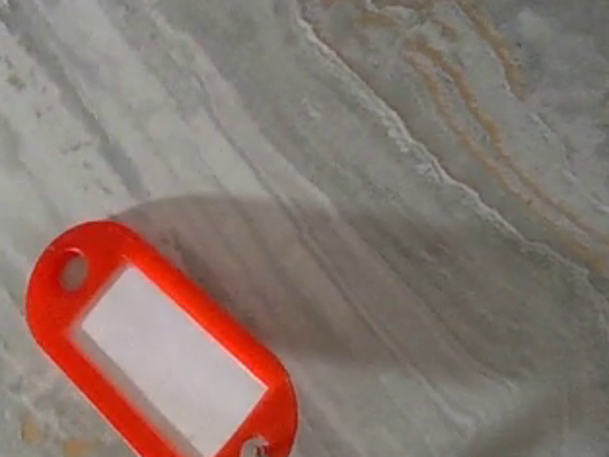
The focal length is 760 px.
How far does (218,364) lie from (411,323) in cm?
2.9

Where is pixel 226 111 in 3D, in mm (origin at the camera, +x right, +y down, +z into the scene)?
(-12, -18, 116)

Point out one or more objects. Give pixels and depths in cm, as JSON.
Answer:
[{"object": "keys", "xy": [162, 360], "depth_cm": 11.2}]

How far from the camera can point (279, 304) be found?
0.112 meters

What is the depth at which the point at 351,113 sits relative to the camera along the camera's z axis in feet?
0.377

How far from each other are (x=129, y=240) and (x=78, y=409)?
0.027 m

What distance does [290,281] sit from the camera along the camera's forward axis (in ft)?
0.370

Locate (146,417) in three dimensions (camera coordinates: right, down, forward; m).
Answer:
(-0.023, 0.028, 0.111)

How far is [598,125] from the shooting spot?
0.113m

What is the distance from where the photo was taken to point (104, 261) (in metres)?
0.112

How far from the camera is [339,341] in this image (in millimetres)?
112

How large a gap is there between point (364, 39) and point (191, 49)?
0.027 metres

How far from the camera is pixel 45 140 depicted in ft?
0.383

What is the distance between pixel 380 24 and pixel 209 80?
0.027 m

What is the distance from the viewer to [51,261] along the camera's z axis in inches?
4.43
